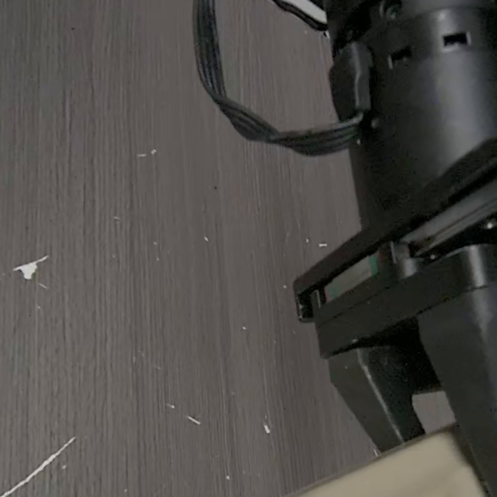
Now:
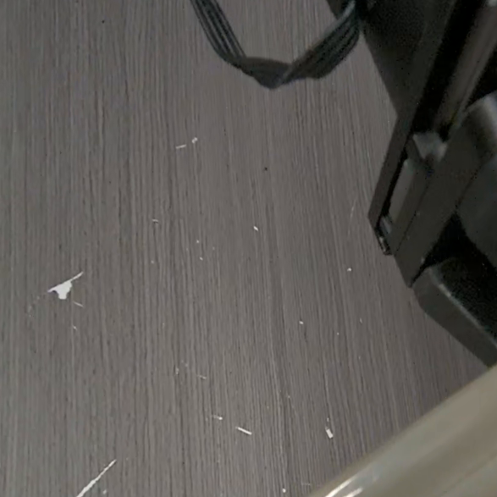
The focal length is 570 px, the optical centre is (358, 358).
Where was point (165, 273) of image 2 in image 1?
[125, 267]
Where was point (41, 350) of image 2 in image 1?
[6, 325]
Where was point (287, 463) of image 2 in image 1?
[230, 453]
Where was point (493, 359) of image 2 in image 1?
moved
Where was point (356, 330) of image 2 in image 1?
[290, 340]
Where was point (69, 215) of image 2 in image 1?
[36, 201]
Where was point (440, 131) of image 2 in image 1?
moved
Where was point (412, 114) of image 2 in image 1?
moved
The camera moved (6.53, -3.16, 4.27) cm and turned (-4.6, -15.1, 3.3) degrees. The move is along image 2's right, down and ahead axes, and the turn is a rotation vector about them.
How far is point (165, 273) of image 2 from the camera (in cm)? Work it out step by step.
Match in image 1: (125, 267)
Lens distortion: small, but non-square pixels can throw off triangulation
Depth by eye ≈ 35.6 cm
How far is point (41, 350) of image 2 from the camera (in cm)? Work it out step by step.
Match in image 1: (6, 325)
Lens distortion: small
Corrected for the turn = (6, 325) rotated by (4.6, 15.1, -3.3) degrees = (184, 299)
Disparity in x = 184 - 41 = 143 px
Pixels from centre = 184 - 358 = -174 px
Depth = (focal length · move right - pixels from centre · move ahead) / disparity = (570 · 6.53 - (-174) · 4.27) / 143 = (3722.1 - (-742.98)) / 143 = 4465.08 / 143 = 31.2 cm
